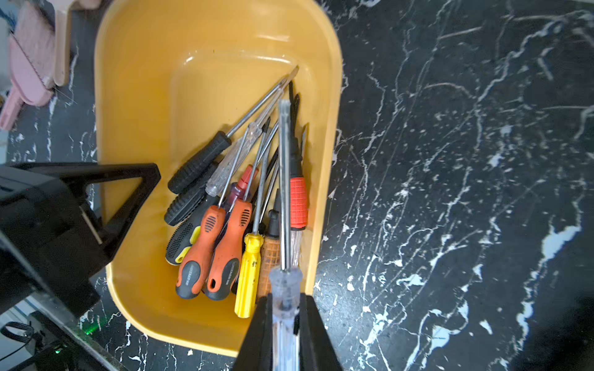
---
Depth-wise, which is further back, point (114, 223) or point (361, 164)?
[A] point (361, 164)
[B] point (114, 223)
A
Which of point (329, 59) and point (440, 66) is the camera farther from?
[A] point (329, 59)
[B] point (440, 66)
B
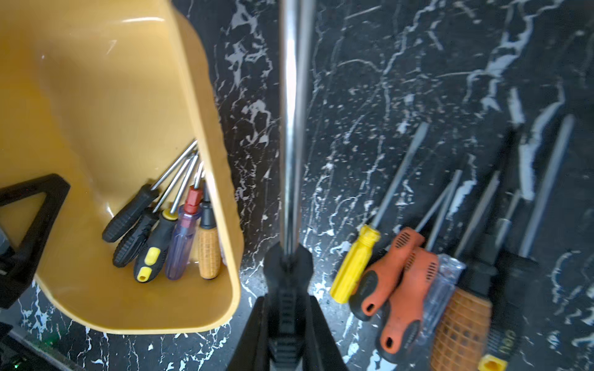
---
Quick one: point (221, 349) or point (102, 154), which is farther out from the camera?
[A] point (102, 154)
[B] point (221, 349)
B
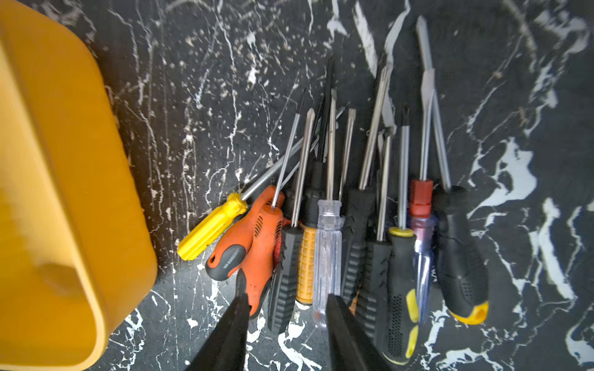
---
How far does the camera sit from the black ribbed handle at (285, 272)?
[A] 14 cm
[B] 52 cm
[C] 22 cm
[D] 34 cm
A
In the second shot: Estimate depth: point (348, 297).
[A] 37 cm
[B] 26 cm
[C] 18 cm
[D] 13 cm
C
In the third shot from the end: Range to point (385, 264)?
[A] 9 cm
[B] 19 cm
B
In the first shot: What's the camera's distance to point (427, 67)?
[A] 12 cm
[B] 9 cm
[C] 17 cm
C
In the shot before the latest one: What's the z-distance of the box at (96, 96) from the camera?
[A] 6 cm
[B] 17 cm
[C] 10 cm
B
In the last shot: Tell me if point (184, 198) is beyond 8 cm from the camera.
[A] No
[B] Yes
B
